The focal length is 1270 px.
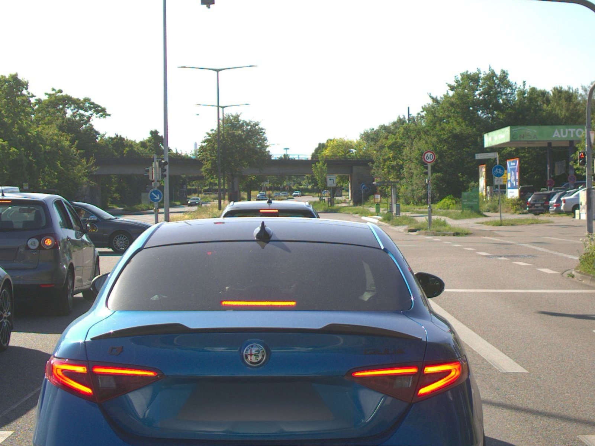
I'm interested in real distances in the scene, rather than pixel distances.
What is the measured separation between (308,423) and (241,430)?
25 centimetres

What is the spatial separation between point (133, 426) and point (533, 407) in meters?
5.38

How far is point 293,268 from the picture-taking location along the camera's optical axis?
5217 mm

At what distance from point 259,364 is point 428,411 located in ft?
2.15

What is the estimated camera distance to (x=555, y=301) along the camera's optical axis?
63.5 ft

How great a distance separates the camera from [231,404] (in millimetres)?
4595

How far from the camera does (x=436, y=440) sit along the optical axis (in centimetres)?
462

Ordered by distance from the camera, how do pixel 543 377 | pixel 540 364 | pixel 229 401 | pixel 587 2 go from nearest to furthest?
1. pixel 229 401
2. pixel 543 377
3. pixel 540 364
4. pixel 587 2

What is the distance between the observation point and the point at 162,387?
4.63 meters

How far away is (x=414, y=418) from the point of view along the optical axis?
15.3 ft

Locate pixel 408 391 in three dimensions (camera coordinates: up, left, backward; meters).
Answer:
(-0.61, -0.40, -4.62)

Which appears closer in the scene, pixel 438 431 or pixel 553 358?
pixel 438 431

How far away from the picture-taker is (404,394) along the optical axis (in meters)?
4.65

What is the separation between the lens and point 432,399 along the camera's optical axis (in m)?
4.69

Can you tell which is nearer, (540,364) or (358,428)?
(358,428)

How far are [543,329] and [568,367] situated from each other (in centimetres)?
360

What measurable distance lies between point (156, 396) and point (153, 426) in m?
0.11

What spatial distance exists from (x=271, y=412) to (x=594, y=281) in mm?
19405

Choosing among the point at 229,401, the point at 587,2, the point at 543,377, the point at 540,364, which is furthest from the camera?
the point at 587,2

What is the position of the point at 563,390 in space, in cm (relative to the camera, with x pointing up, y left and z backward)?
(-135, -215, -1028)

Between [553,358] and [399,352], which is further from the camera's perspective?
[553,358]

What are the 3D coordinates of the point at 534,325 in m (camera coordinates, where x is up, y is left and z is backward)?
(-1.25, -2.92, -15.67)

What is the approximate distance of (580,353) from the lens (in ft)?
42.1
